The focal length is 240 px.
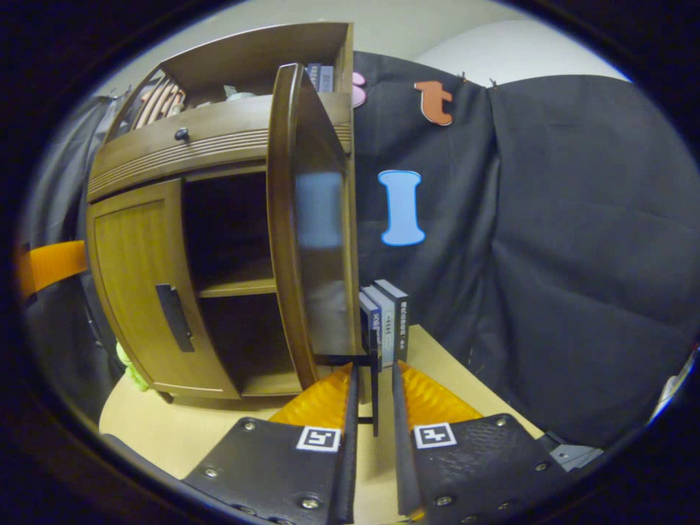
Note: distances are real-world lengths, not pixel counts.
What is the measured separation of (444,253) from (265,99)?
763 mm

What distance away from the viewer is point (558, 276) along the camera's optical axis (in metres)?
0.514

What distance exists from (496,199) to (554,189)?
10.84 inches

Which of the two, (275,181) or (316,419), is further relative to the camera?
(275,181)

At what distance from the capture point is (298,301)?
0.128m

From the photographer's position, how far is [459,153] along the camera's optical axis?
29.70 inches

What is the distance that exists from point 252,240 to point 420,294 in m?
0.611

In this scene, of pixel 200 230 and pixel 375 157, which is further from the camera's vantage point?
pixel 375 157

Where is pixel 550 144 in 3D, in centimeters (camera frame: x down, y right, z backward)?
(-45.4, 64.5, -46.6)

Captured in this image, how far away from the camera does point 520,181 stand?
2.089 feet

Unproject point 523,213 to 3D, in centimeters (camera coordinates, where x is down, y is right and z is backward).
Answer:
(-20.3, 60.1, -64.9)

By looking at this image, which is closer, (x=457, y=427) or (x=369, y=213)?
(x=457, y=427)

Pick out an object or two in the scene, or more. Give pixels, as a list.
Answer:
- pale wooden floor (195,429)
- thin dark handle (375,394)

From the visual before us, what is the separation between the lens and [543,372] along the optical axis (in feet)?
1.688

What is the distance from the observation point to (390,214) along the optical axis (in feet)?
2.538

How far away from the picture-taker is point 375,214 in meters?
0.769

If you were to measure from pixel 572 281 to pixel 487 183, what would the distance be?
0.531 metres

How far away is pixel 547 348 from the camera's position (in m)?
0.524
